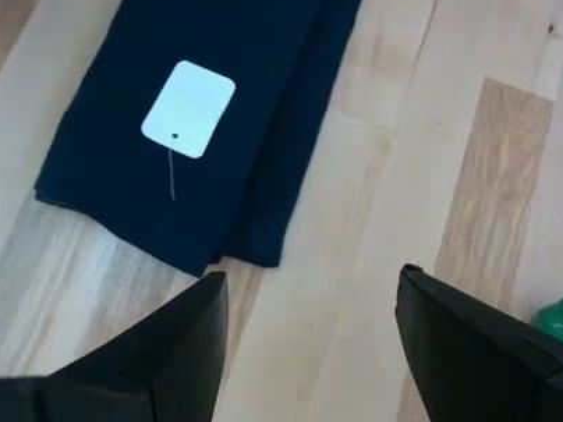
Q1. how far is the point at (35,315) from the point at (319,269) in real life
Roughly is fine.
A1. Straight-line distance, the point at (319,269) to the point at (35,315): 15 centimeters.

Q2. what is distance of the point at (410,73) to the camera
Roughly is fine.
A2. The camera sees the point at (410,73) at a depth of 27 centimeters.

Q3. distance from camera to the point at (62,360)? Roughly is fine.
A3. The photo places the point at (62,360) at a depth of 22 centimeters.

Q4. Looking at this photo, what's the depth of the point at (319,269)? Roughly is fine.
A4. The point at (319,269) has a depth from the camera of 24 centimeters.

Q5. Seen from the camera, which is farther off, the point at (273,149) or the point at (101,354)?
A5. As for the point at (273,149) and the point at (101,354), the farther away is the point at (273,149).

